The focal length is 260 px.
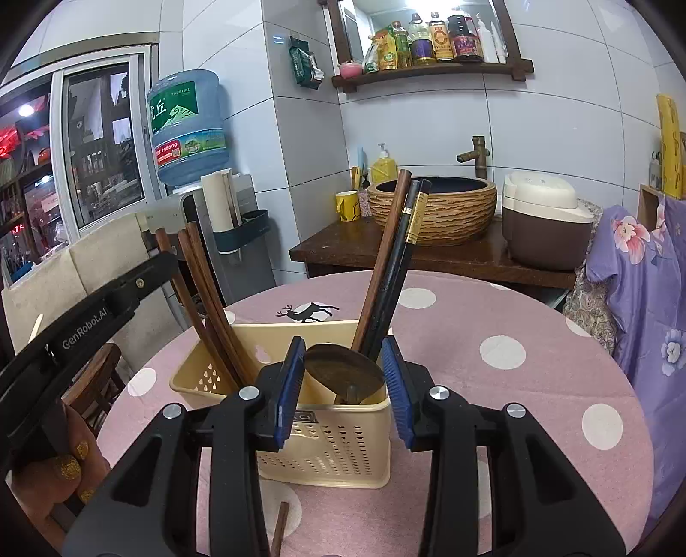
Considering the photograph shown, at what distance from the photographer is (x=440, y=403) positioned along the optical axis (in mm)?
73

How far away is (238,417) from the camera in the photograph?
0.221ft

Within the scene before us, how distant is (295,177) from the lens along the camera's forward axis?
80.1 centimetres

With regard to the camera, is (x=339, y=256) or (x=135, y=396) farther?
(x=339, y=256)

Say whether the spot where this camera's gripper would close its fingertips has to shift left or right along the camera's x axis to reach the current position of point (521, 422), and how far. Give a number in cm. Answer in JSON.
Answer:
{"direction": "right", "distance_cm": 5.4}

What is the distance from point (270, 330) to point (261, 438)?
12.8 centimetres

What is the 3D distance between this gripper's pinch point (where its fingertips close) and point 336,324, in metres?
0.05

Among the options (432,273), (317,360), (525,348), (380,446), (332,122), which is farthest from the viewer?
(332,122)

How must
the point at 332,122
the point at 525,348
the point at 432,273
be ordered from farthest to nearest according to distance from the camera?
the point at 332,122 → the point at 432,273 → the point at 525,348

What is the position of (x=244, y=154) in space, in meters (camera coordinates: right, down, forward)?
(-0.342, -0.421, 0.800)

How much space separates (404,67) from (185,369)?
3.341ft

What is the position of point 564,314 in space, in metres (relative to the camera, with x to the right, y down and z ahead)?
(0.537, 0.092, 0.468)

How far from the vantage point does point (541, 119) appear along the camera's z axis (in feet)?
2.01

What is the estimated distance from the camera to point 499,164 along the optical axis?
0.79 meters

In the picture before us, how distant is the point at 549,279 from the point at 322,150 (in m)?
0.84

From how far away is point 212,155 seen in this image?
70.5cm

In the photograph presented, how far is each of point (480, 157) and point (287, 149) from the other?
638mm

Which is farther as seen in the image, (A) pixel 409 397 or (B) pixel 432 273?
(B) pixel 432 273

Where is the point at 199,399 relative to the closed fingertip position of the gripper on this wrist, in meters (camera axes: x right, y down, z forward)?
(-0.091, 0.041, 0.005)

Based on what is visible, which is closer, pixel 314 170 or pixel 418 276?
pixel 418 276

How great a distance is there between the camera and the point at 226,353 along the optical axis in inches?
7.37

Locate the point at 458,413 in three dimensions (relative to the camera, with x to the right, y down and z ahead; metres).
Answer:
(0.035, 0.042, 0.068)

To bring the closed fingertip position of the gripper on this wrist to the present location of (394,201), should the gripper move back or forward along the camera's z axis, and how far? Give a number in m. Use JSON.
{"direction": "forward", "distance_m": 0.035}

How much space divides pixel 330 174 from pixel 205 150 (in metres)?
0.48

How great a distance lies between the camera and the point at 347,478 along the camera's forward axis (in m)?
0.18

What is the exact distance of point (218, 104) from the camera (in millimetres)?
688

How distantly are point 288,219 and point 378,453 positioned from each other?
2.578 ft
